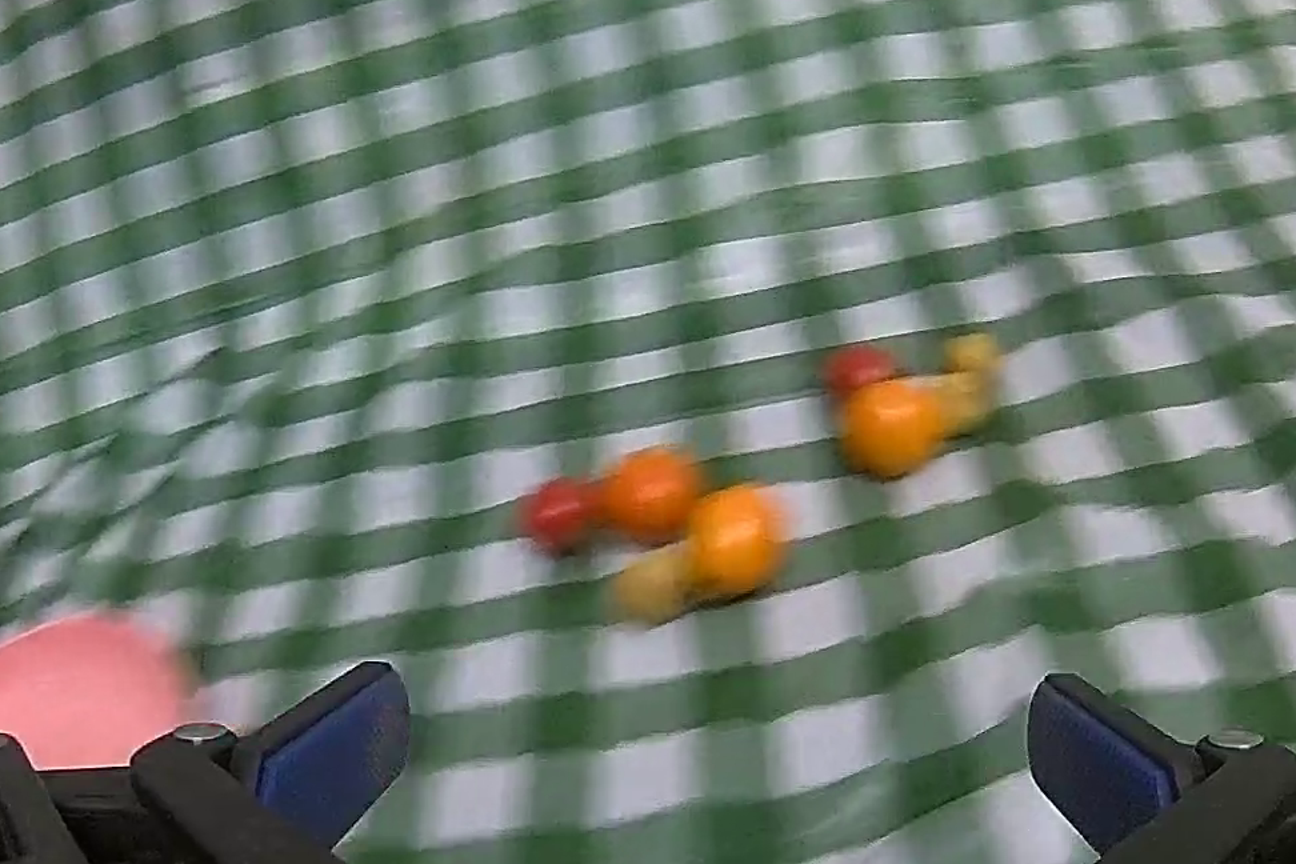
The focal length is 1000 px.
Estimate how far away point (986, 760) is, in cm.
28.7
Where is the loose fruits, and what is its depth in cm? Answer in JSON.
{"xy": [726, 539], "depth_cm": 36.7}
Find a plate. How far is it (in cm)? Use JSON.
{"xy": [52, 699], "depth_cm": 38.0}
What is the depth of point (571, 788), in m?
0.322
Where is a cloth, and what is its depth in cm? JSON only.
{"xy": [866, 19], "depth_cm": 56.4}
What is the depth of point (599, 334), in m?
0.525
